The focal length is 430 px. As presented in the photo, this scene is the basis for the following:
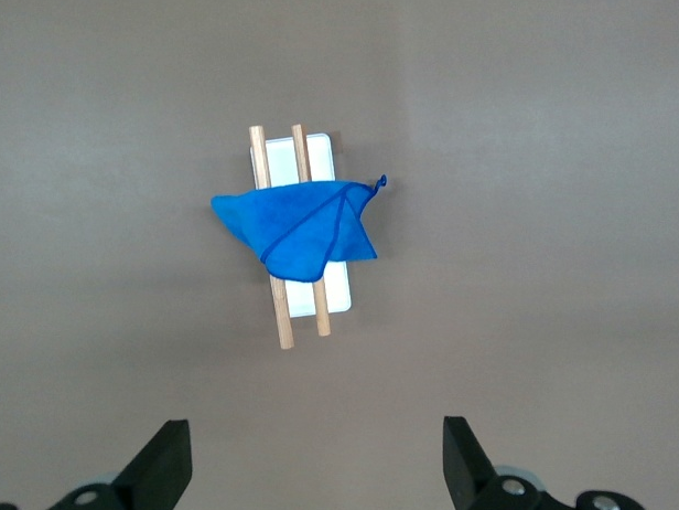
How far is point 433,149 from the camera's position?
1.850 ft

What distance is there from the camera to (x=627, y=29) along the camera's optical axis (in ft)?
1.77

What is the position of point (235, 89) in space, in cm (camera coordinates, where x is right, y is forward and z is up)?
(-13.5, 56.0, 21.4)

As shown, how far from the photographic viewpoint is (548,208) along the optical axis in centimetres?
57.0

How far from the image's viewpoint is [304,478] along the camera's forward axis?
632mm

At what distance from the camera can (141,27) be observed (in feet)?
1.81

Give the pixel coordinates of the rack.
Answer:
(283, 315)

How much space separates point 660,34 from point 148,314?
770 mm

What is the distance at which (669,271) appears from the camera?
22.74 inches

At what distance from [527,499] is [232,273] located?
0.53 m

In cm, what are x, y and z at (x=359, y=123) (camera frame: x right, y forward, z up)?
(2.7, 56.2, 17.2)

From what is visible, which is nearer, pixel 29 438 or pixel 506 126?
pixel 506 126

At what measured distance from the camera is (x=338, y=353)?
60.4 cm

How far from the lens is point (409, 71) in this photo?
1.809 ft

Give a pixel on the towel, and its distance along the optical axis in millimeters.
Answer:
(301, 226), 448 millimeters

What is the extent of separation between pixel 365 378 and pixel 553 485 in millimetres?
332

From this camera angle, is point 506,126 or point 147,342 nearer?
point 506,126

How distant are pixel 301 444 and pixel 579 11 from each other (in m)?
0.69

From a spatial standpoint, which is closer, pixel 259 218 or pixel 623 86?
pixel 259 218
